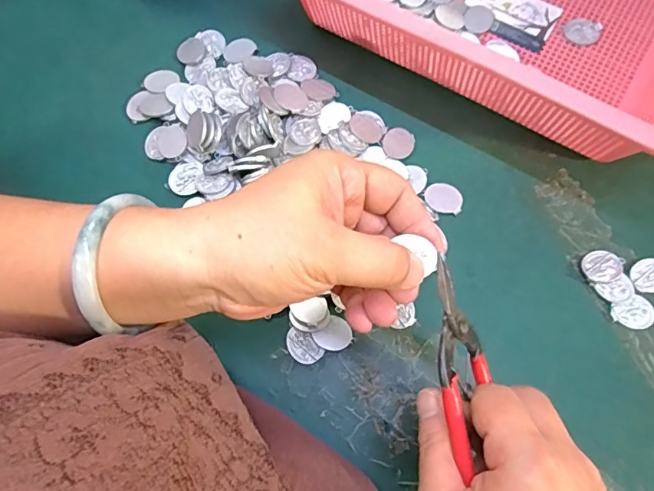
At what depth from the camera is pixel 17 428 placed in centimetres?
14.4

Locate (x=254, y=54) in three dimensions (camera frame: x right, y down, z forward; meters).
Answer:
(-0.054, -0.144, 0.363)

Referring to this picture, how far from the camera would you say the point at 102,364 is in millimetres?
183

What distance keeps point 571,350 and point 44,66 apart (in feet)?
1.395

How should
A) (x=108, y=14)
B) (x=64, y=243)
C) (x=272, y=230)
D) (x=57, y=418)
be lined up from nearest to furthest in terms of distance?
1. (x=57, y=418)
2. (x=272, y=230)
3. (x=64, y=243)
4. (x=108, y=14)

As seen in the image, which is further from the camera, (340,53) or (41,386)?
(340,53)

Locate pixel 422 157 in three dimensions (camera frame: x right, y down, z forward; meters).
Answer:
(0.067, -0.061, 0.336)

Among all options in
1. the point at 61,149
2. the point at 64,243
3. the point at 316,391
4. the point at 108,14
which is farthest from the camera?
the point at 108,14

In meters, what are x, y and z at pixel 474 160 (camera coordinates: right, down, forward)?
(0.103, -0.059, 0.337)

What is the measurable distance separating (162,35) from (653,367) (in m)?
0.408

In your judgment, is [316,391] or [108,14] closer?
[316,391]

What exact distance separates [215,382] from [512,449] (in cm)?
13.2

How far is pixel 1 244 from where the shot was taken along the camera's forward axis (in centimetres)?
21.2

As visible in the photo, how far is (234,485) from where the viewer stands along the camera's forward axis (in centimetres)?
18.2

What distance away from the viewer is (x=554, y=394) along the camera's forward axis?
28.7cm

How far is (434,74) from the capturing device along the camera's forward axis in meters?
0.337

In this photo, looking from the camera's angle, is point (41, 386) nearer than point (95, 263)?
Yes

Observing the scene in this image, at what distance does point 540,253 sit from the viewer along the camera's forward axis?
0.314 m

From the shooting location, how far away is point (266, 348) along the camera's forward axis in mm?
301

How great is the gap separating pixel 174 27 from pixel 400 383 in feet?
1.024

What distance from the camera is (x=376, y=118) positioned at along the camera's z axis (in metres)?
0.343

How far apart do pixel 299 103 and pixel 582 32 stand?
8.44 inches

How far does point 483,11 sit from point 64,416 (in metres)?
0.374
